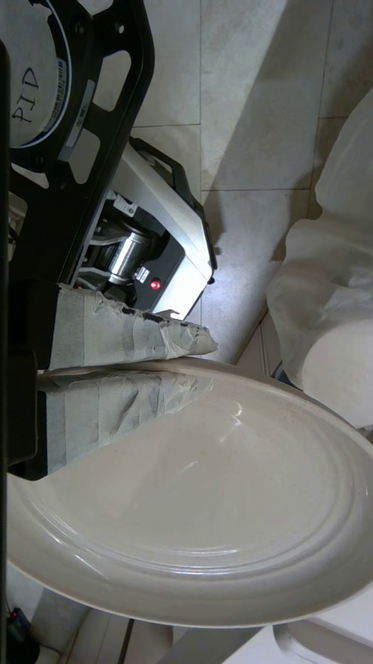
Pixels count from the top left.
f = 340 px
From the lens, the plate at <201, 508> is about 19.1 cm away.
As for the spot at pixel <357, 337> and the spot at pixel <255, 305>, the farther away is the spot at pixel <255, 305>.
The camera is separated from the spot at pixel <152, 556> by 20.3 cm.
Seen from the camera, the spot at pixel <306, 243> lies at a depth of 80.5 cm.
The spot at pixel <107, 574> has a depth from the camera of 20.1 cm.
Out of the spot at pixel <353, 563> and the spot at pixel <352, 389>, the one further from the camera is the spot at pixel <352, 389>.
